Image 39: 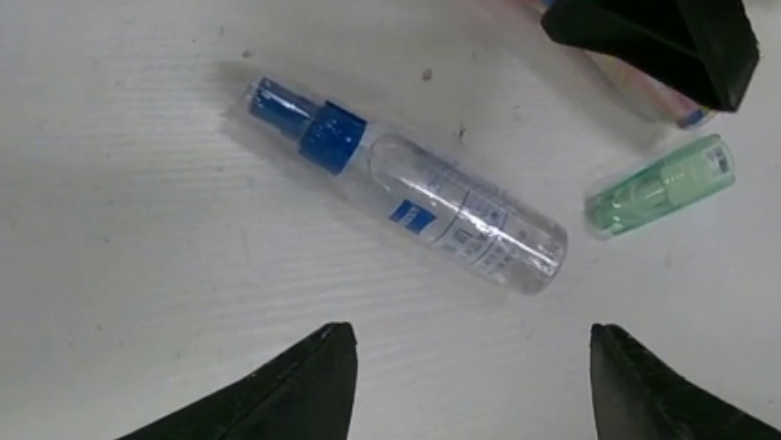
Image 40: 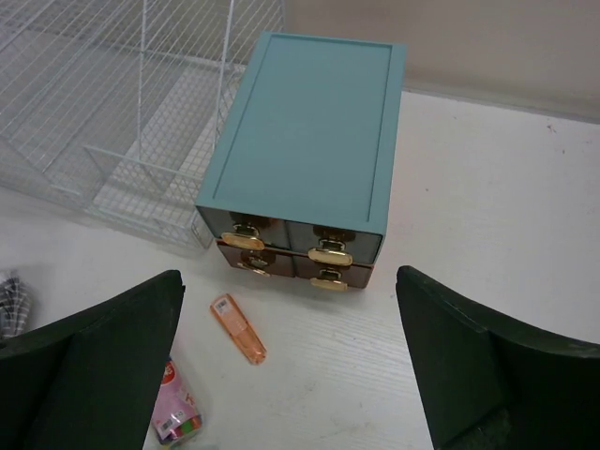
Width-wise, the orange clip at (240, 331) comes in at 0.025 m.
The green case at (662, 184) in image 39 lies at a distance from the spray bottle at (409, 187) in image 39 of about 0.131 m.
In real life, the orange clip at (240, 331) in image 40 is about 0.086 m long.
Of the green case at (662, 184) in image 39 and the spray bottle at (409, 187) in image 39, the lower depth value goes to the spray bottle.
